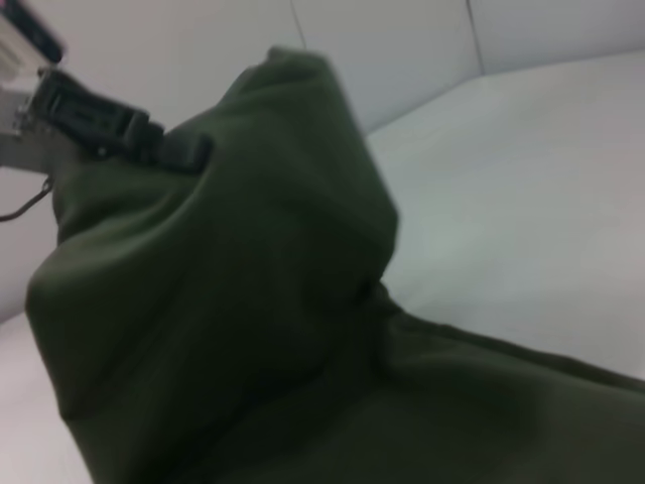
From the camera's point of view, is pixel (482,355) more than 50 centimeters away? no
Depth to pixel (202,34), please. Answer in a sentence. That's 88.4 centimeters.
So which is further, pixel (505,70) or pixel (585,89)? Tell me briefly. pixel (505,70)
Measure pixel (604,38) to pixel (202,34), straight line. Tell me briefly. Looks like 64.6 centimeters.
